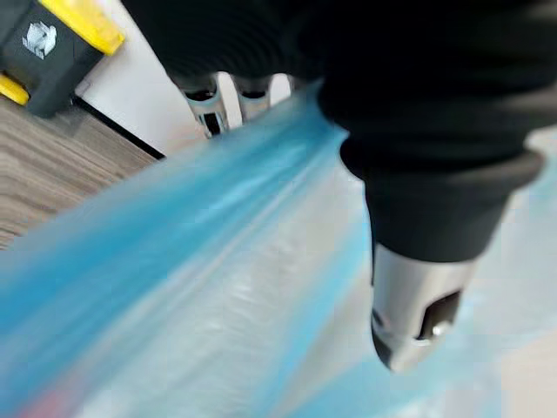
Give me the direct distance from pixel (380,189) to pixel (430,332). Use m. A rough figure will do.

About 0.05 m apart.

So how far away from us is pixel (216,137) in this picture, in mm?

Maybe 125 mm.

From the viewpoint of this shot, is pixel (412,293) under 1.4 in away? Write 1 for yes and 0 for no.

0

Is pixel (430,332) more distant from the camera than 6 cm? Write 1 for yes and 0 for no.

1

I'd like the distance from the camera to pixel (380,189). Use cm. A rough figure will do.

That's 7 cm.

